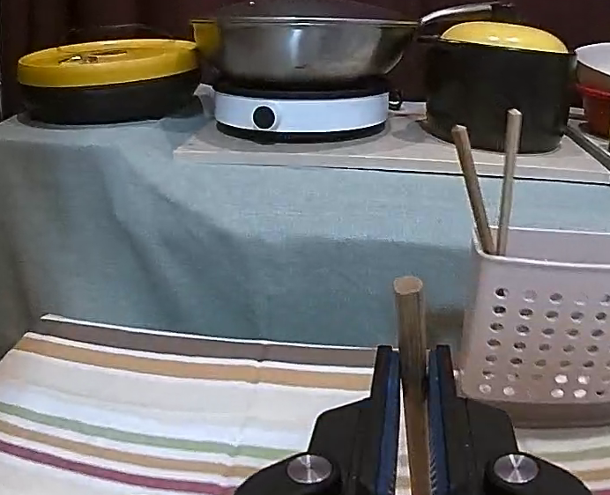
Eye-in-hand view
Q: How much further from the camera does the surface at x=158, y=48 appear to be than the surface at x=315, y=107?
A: The range offset of the surface at x=158, y=48 beyond the surface at x=315, y=107 is 4.7 inches.
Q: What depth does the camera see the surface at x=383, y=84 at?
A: The depth at the surface at x=383, y=84 is 28.3 inches.
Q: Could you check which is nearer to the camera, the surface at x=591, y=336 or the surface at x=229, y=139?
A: When the surface at x=591, y=336 and the surface at x=229, y=139 are compared by distance to the camera, the closer is the surface at x=591, y=336.
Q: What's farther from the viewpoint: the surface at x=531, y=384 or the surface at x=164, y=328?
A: Of the surface at x=531, y=384 and the surface at x=164, y=328, the more distant from the viewpoint is the surface at x=164, y=328.
